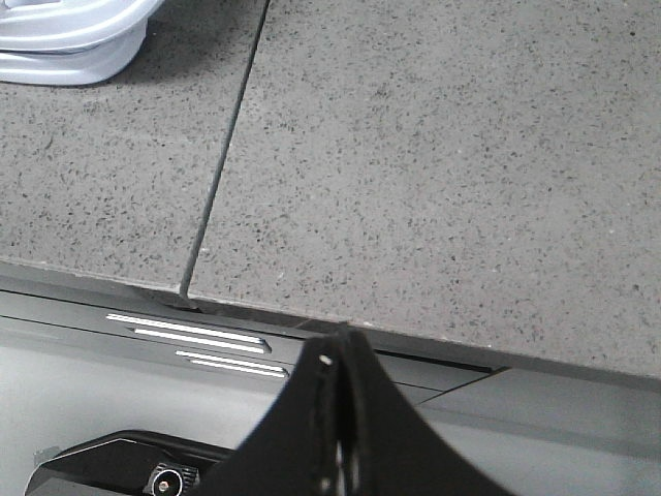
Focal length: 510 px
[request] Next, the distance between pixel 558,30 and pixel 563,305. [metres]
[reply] Approximately 0.182 metres.
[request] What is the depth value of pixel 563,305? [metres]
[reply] Approximately 0.264 metres.
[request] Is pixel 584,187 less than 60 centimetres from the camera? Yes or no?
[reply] Yes.
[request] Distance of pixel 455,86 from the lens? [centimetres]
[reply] Approximately 31.5 centimetres.
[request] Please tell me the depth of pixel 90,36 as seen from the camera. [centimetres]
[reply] Approximately 27.0 centimetres.
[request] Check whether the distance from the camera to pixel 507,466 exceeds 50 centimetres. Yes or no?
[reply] Yes.
